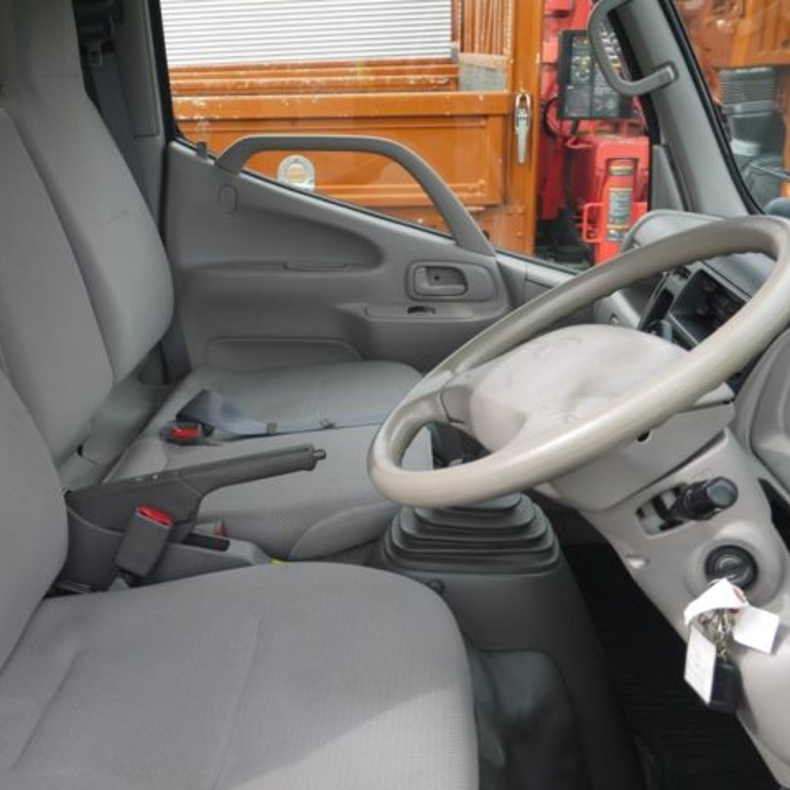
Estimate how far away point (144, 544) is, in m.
1.268
